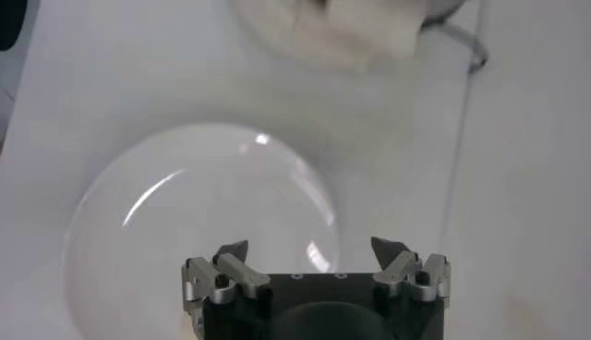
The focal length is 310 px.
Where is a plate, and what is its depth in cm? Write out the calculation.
Position in the image: (138, 240)
Endpoints: (64, 288), (312, 169)
Span in pixels = sqrt((312 - 64)^2 + (288 - 169)^2) = 275 px
True span ≈ 30.0 cm
Distance from the camera = focal length * true span / span in pixels = 310 * 30.0 / 275 = 33.8 cm
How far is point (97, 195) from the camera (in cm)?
32.0
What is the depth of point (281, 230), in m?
0.404
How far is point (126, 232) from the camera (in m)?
0.341
